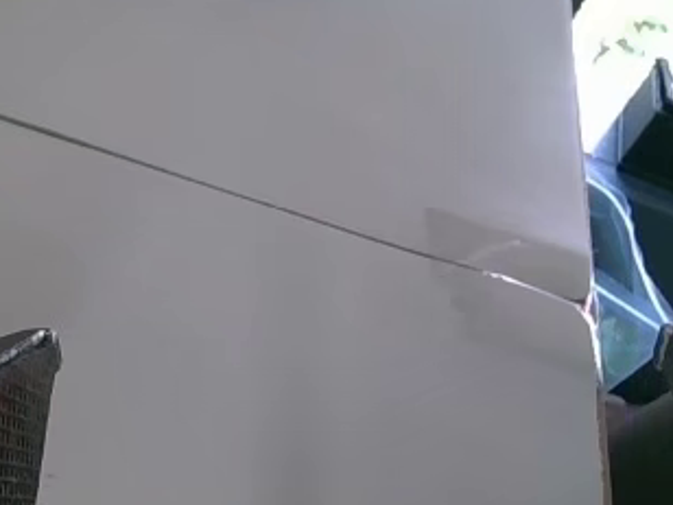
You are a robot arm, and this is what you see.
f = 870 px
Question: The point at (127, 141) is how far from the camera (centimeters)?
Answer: Roughly 30.3 centimeters.

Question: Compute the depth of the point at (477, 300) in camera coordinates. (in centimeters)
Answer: Roughly 31.6 centimeters.

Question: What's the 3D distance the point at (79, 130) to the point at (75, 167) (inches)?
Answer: Roughly 0.8 inches.

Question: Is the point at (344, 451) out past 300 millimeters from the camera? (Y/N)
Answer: N.

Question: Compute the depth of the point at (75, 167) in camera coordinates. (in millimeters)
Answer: Roughly 284 millimeters.

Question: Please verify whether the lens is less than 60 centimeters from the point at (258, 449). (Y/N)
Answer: Y.

